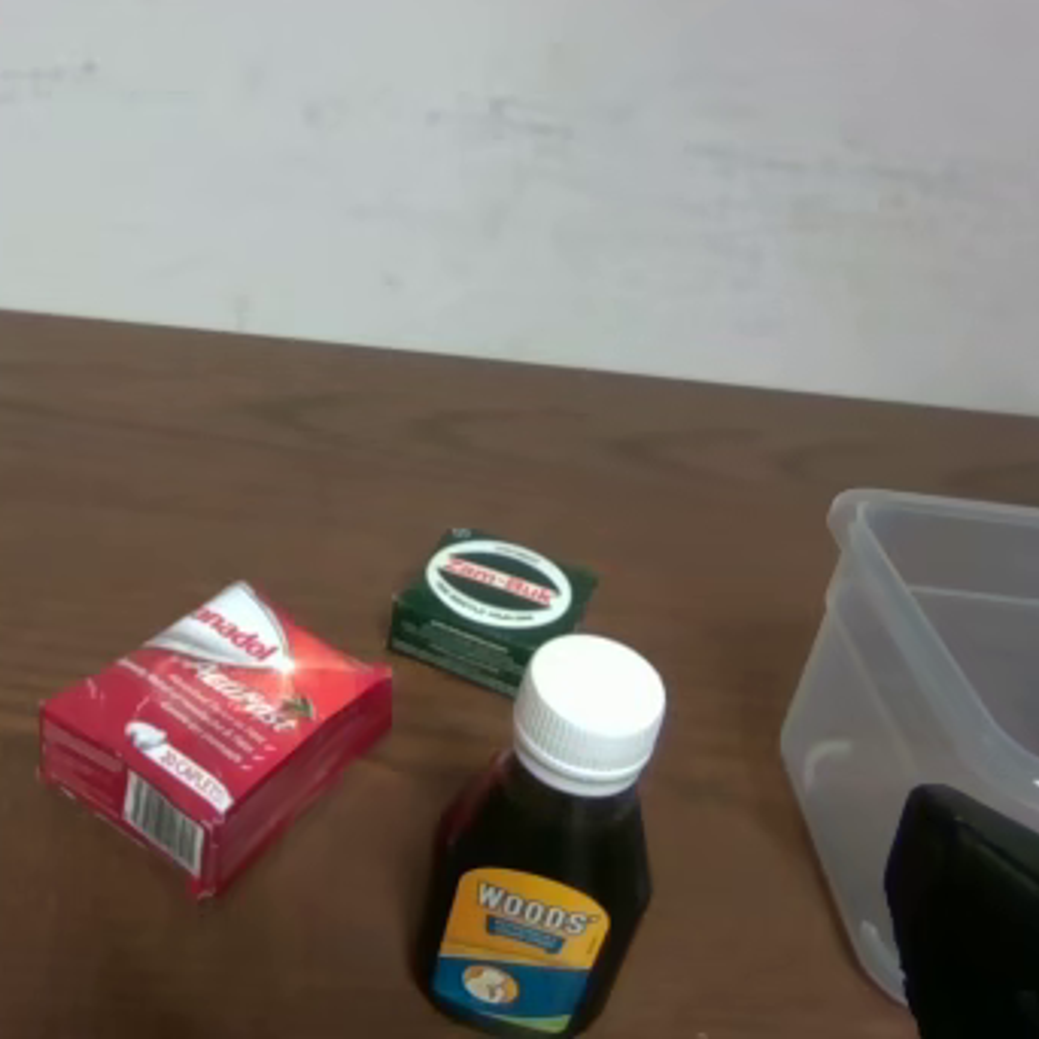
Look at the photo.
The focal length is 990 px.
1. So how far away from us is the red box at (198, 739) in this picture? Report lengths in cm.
28.1 cm
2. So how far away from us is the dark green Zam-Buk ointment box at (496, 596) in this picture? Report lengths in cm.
37.2 cm
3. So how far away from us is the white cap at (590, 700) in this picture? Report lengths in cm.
20.4 cm
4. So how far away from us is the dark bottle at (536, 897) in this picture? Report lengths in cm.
22.2 cm
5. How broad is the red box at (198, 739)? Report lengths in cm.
8.1 cm
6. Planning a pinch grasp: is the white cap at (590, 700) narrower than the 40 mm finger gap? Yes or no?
yes
